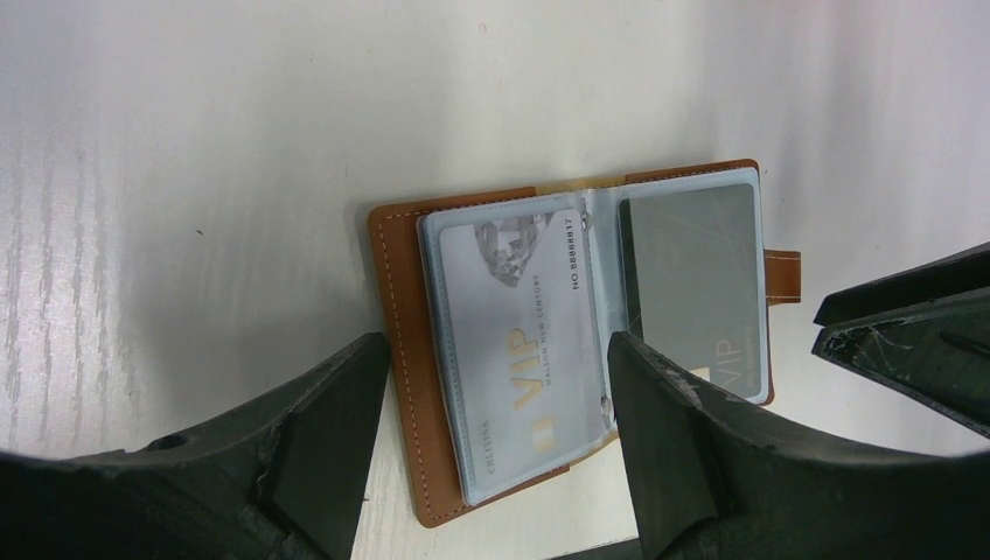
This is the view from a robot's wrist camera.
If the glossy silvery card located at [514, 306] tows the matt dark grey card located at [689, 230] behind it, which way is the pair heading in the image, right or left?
Left.
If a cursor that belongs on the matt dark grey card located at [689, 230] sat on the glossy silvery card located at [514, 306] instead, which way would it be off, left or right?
Left.
